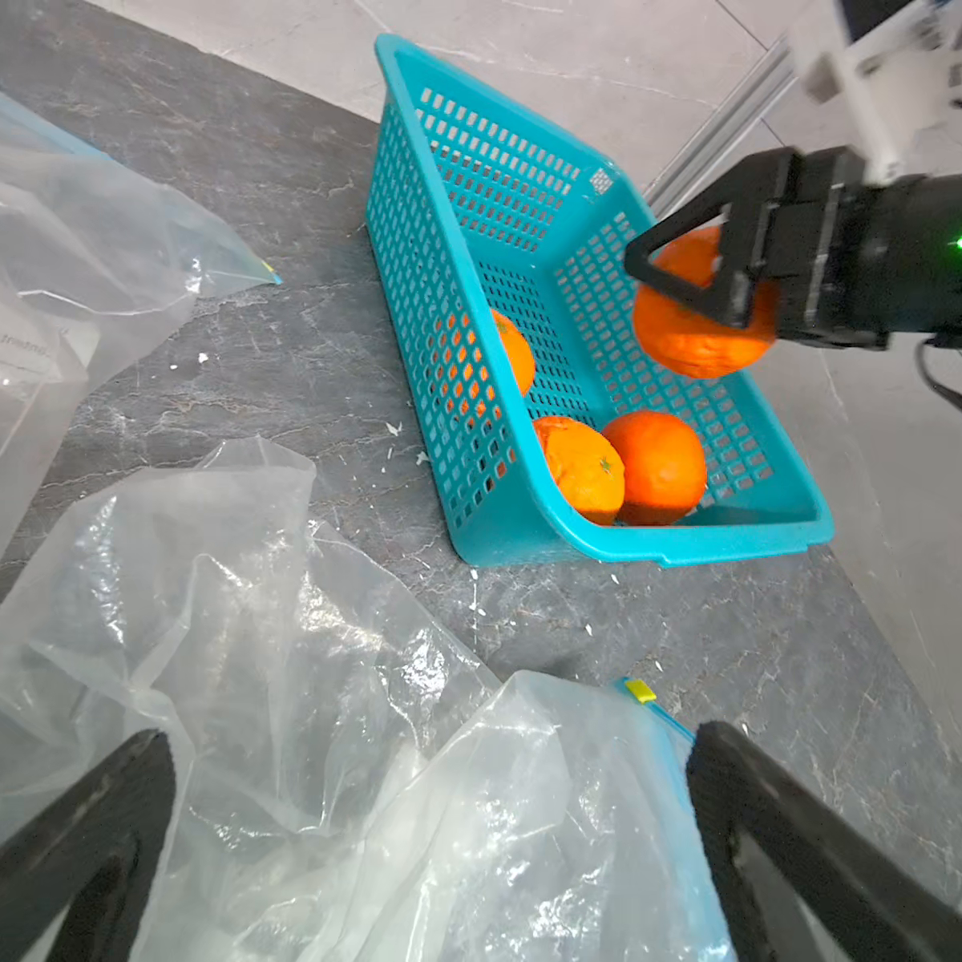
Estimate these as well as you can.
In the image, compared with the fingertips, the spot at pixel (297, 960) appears lower.
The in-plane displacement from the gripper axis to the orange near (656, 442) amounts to 14.6 cm to the right and 6.2 cm down.
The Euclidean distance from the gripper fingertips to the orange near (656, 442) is 30.0 cm.
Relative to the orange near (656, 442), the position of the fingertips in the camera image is lower.
